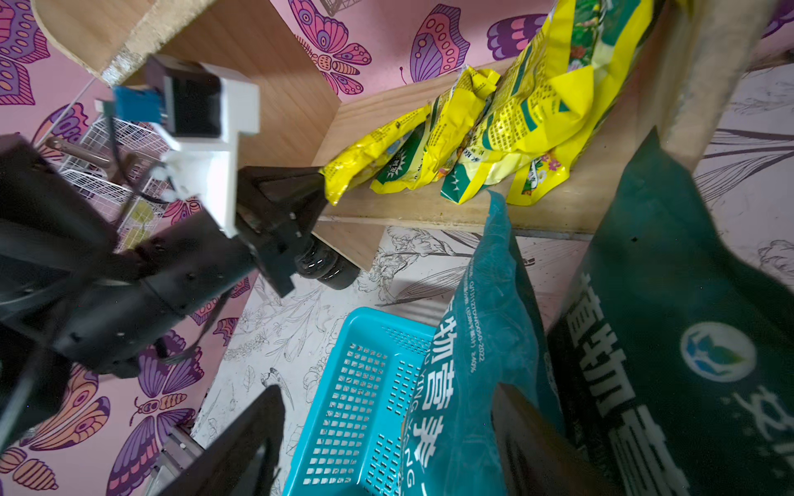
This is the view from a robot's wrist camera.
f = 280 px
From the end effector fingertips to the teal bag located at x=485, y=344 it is 9.4cm.
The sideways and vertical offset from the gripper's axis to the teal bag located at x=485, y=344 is 5.7cm to the right and 3.9cm down.
